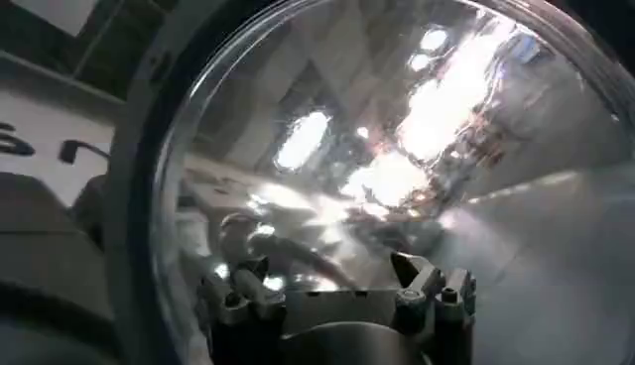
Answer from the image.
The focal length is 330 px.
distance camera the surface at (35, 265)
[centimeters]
33.8 centimeters.
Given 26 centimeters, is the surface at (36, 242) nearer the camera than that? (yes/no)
no
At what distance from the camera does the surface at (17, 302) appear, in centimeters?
Approximately 29.4 centimeters.
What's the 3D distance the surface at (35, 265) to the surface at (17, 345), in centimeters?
They're about 9.6 centimeters apart.
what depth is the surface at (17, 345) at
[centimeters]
Estimated at 27.0 centimeters.
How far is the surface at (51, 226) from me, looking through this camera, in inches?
15.9 inches.
